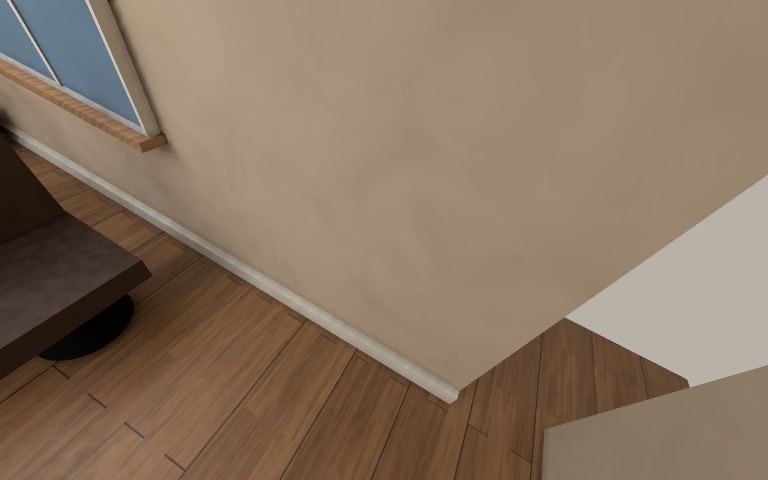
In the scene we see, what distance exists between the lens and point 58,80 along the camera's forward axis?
4.743 ft

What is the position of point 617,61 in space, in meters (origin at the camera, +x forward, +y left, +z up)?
(0.546, -0.453, 0.346)

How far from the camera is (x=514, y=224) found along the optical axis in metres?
0.852

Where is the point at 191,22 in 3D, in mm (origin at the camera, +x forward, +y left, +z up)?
(935, 639, 722)

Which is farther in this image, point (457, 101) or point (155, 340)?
point (155, 340)

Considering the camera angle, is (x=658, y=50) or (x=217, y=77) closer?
(x=658, y=50)

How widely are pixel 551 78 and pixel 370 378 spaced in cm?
168.5

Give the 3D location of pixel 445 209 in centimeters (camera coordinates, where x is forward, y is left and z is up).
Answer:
(93.1, -20.3, 10.1)

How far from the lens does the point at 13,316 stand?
112.7 cm

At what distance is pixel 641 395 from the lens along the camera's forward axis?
1.999 meters

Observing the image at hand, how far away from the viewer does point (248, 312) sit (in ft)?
6.013

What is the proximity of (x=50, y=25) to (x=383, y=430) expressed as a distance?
8.054 feet

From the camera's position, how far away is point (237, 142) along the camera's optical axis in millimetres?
1198

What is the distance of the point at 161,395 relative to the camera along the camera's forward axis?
1455mm

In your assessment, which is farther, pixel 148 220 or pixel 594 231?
pixel 148 220

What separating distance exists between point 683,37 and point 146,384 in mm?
2306

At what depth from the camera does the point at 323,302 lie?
1752 millimetres

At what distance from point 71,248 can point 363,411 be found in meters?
1.692

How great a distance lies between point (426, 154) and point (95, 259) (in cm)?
163.2

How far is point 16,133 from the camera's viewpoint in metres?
2.314

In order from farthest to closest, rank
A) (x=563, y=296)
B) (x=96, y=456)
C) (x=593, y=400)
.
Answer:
(x=593, y=400) > (x=96, y=456) > (x=563, y=296)

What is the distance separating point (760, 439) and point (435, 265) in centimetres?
105.6

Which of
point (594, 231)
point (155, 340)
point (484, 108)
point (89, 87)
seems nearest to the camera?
point (484, 108)
